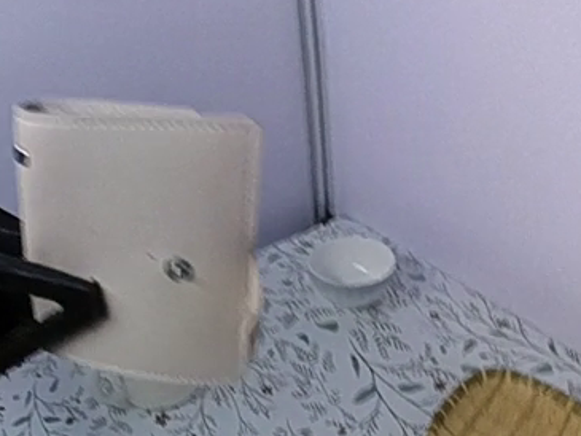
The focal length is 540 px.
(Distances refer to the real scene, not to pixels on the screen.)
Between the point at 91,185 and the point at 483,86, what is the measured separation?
56.7 cm

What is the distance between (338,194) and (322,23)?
0.990ft

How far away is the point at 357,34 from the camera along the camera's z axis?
2.535ft

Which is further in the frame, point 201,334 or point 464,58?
point 464,58

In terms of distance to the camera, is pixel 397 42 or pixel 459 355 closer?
pixel 459 355

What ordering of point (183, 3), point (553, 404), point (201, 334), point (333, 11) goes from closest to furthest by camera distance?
1. point (201, 334)
2. point (553, 404)
3. point (183, 3)
4. point (333, 11)

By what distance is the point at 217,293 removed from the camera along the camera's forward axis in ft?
0.599

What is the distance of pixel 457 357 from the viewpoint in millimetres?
627

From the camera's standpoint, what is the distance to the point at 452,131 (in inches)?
27.14

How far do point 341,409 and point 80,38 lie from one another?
56.7 centimetres

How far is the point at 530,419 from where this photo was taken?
0.515 metres

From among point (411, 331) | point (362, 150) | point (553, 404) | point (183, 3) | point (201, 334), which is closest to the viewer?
point (201, 334)

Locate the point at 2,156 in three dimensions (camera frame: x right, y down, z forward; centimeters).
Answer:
(-37.9, -9.0, 64.8)

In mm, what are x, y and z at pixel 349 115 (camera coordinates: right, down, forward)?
(95, -165, 858)

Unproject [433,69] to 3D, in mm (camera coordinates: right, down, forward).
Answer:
(187, -196, 678)

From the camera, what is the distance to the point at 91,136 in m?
0.159

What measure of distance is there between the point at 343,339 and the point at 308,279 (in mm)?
142

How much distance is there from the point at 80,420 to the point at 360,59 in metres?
0.628

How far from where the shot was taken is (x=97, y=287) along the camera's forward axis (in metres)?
0.183

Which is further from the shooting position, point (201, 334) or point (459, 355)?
point (459, 355)

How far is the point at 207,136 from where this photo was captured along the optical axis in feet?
0.525

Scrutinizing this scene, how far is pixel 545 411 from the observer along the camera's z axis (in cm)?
51.3

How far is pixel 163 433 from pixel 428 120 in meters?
0.523
